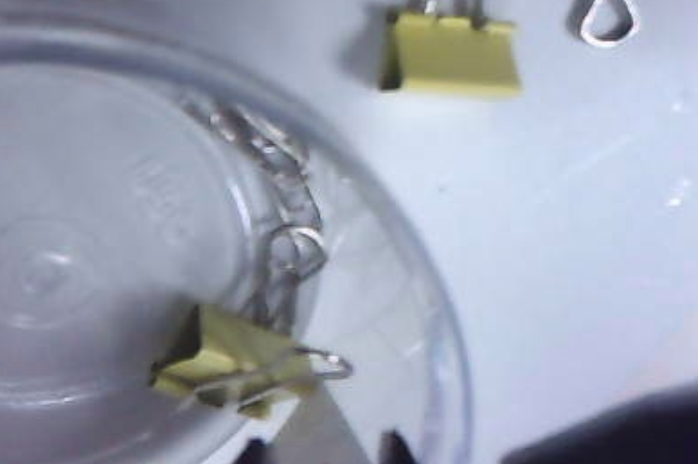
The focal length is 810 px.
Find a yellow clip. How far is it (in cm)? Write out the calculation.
Location: (225, 360)
Edge pixels: (237, 405), (267, 330)
Span in pixels = √((267 − 237)² + (405 − 330)²) = 81 px
True span ≈ 1.5 cm
Distance = focal length × true span ÷ span in pixels = 810 × 1.5 ÷ 81 = 15.0 cm
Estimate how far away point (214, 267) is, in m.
0.151
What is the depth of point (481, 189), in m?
0.170
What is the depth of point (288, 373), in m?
0.156
